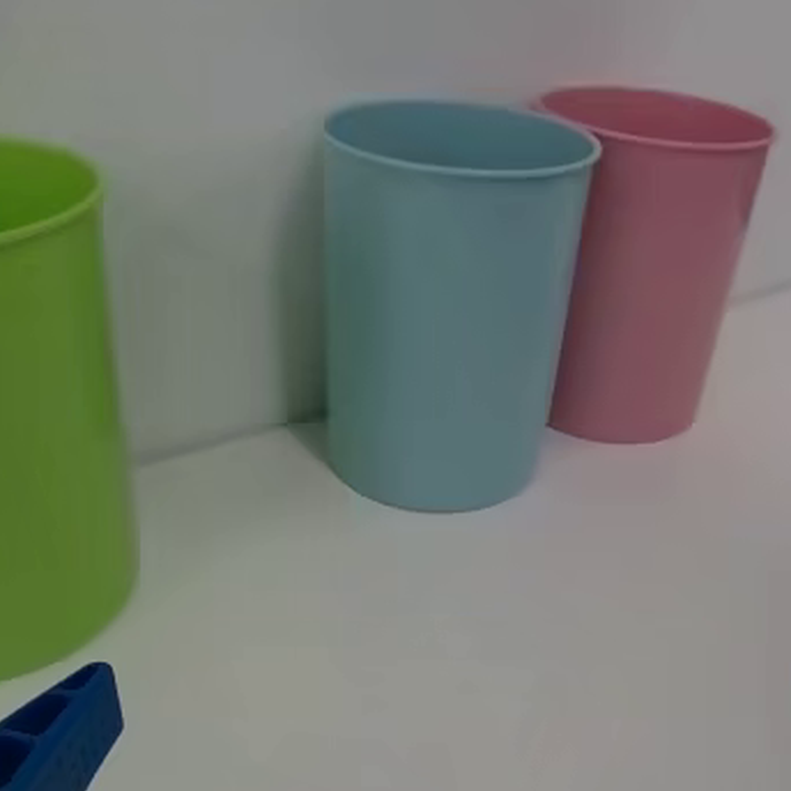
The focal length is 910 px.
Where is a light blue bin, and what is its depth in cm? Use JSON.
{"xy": [451, 309], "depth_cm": 51.2}
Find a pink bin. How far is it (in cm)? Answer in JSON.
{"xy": [651, 265], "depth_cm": 60.1}
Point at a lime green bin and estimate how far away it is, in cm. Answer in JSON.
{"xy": [3, 403], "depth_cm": 37.8}
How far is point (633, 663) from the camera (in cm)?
48.6
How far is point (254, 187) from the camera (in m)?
0.56
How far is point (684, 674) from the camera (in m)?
0.48
